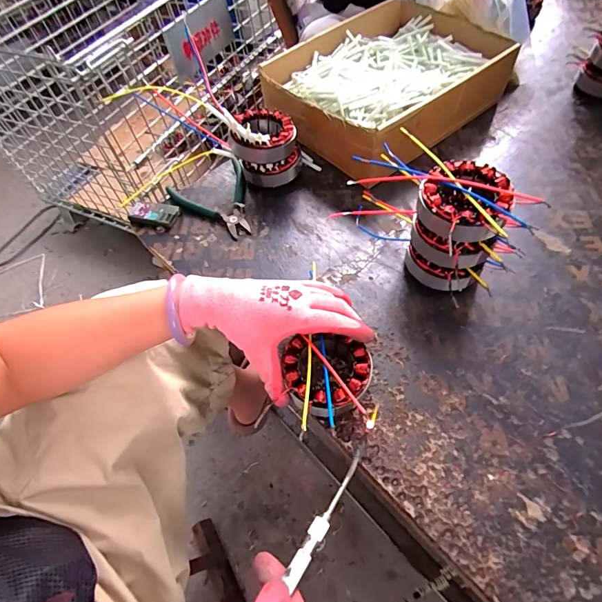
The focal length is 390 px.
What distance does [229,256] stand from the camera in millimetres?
500

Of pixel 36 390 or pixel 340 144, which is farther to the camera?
pixel 340 144

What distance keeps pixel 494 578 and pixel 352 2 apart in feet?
3.523

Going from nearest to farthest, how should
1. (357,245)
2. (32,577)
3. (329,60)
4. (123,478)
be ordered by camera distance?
(32,577) → (123,478) → (357,245) → (329,60)

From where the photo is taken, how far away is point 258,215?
1.773 feet

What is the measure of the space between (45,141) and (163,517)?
1.196m

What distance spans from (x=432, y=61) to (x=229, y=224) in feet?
1.389

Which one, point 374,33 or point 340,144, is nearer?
point 340,144

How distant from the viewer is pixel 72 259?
4.469 feet

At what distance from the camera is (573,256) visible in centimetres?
46.1

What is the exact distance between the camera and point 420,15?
2.130 ft

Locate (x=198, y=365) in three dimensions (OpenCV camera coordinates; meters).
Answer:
(-0.135, 0.085, 0.508)

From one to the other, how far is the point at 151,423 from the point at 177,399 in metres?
0.043

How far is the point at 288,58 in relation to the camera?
0.595m

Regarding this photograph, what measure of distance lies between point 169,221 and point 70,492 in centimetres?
34.3

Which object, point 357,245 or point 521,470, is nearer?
point 521,470

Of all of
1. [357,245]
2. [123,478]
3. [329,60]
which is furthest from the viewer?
[329,60]

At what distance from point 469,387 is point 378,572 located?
579 mm

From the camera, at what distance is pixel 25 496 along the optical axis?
0.364 m

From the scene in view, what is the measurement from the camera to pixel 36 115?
111.2 cm

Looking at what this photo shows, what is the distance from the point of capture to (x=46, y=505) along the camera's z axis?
0.368 meters

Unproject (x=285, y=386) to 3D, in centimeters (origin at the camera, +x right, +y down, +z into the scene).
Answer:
(-1.5, 8.2, 36.6)

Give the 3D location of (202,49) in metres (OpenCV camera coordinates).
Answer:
(-0.262, -0.669, 1.038)
